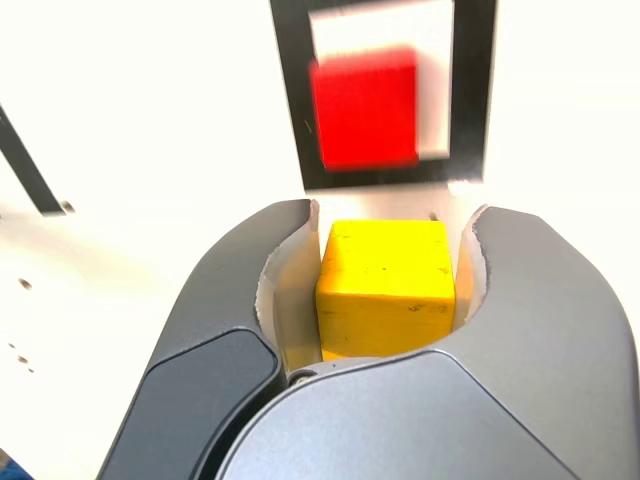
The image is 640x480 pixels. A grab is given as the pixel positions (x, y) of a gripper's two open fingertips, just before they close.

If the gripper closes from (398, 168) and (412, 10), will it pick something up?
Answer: Yes

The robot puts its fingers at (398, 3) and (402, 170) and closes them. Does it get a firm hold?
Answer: Yes

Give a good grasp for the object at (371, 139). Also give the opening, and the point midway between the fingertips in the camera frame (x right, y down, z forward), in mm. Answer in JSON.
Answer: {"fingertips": [[303, 106], [438, 92]], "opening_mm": 62, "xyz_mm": [24, -66, 181]}

